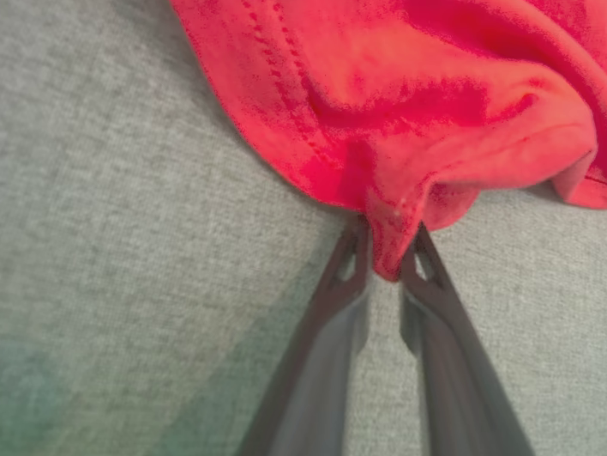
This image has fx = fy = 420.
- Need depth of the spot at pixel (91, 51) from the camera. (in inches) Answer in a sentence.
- The spot at pixel (91, 51) sits 3.3 in from the camera.
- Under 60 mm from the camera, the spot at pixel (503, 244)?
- nope
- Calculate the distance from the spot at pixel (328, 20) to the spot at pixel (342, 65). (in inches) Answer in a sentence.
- From the spot at pixel (328, 20) to the spot at pixel (342, 65) it is 0.4 in.
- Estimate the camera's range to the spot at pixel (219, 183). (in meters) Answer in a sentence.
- From where the picture was taken, the spot at pixel (219, 183) is about 0.092 m away.
